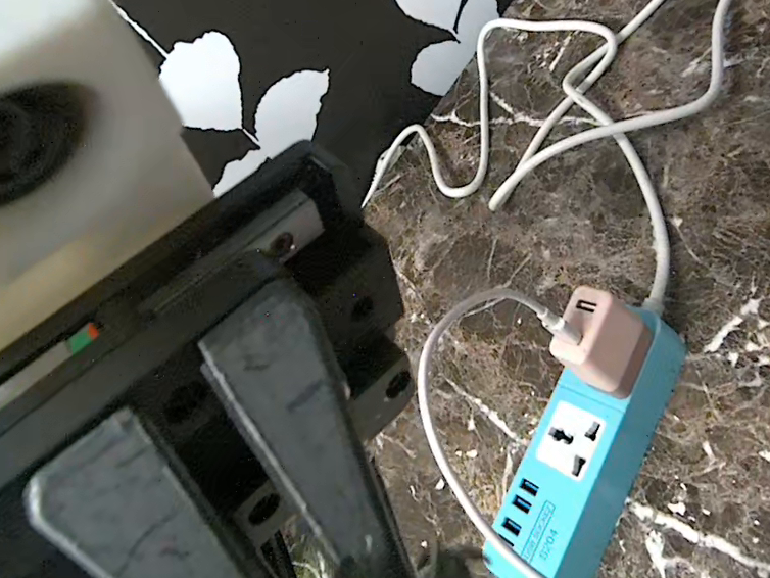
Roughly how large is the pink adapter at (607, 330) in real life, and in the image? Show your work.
Actual size ≈ 4.3 cm
Edge pixels: (582, 379), (623, 301)
Apparent size = √((623 - 582)² + (379 - 301)²) = 88 px
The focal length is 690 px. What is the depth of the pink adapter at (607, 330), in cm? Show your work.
Depth = focal length × actual size / apparent size = 690 × 4.3 / 88 = 33.7 cm
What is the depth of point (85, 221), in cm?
9.3
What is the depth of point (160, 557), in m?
0.101
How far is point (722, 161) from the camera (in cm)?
44.7
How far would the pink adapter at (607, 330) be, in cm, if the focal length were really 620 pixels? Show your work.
Depth = focal length × actual size / apparent size = 620 × 4.3 / 88 = 30.3 cm
